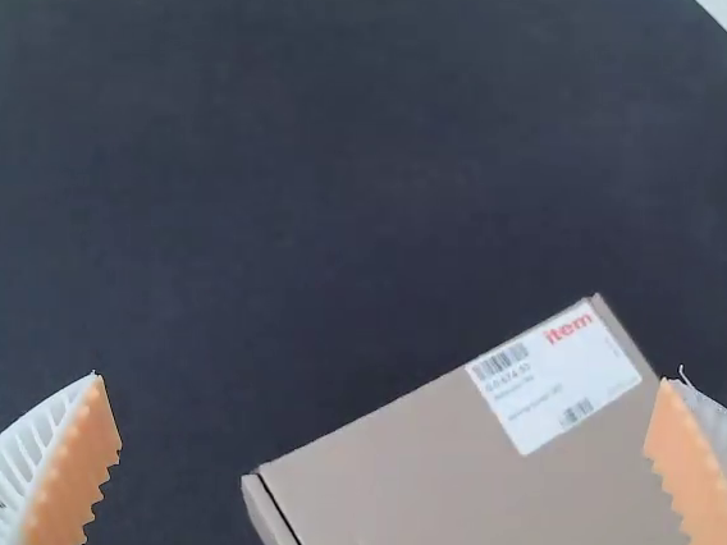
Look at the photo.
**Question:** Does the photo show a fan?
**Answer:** No

**Question:** Give a pixel on the box, and its distance along the optical axis in cm.
**Answer:** (471, 466), 25.6 cm

